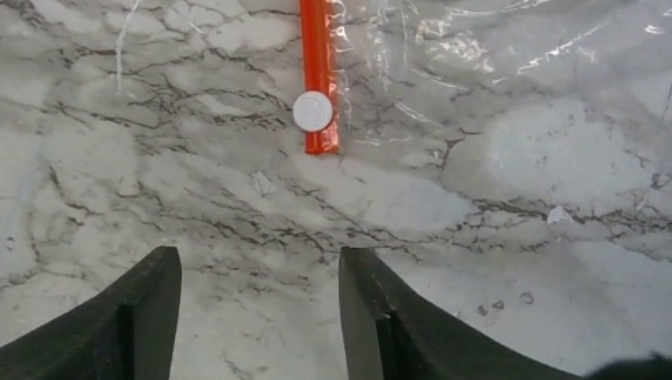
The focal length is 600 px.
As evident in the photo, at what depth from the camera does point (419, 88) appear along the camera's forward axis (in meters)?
0.246

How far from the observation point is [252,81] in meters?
0.244

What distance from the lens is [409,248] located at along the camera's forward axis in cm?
25.4

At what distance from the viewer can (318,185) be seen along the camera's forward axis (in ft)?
0.820

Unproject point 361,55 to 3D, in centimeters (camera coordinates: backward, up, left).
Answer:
(-24.4, 5.5, -1.0)

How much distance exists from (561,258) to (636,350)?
0.169 ft

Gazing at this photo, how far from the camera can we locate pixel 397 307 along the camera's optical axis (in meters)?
0.103

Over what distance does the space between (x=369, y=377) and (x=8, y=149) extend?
0.209 m

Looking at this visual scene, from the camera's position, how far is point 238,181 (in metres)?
0.249

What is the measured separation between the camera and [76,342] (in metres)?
0.084

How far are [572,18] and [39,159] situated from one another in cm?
22.8

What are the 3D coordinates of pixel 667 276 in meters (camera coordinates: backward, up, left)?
(-0.257, -0.036, -0.136)

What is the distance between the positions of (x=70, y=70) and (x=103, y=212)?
0.062 meters

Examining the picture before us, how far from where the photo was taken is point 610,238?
10.03 inches

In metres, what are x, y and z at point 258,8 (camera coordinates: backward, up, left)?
(-0.241, 0.074, 0.032)

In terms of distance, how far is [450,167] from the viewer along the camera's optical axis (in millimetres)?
250

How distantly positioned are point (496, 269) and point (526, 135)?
57mm
